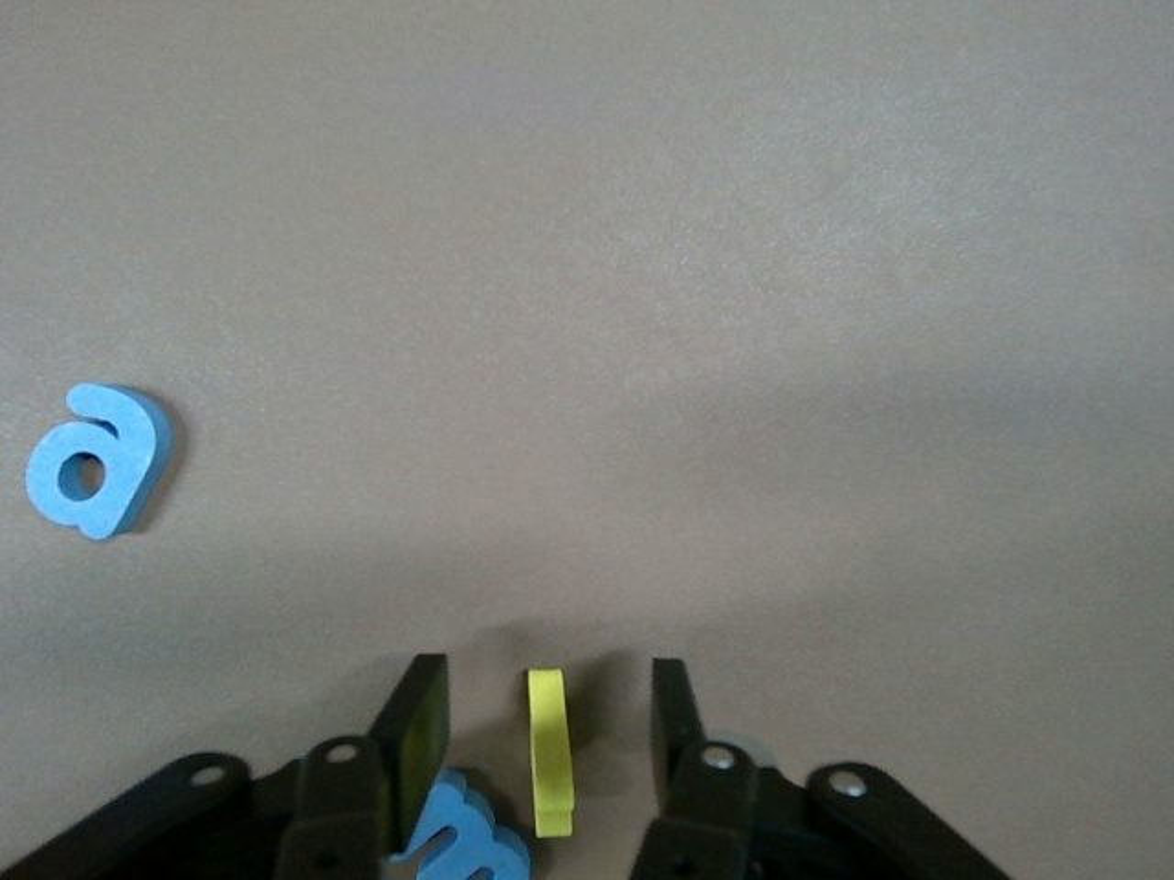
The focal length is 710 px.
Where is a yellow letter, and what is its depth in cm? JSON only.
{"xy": [547, 752], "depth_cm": 15.8}
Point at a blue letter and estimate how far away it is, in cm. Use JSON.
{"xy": [459, 842], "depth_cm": 17.0}
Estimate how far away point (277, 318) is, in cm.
16.9
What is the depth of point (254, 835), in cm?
10.4
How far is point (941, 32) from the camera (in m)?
0.181
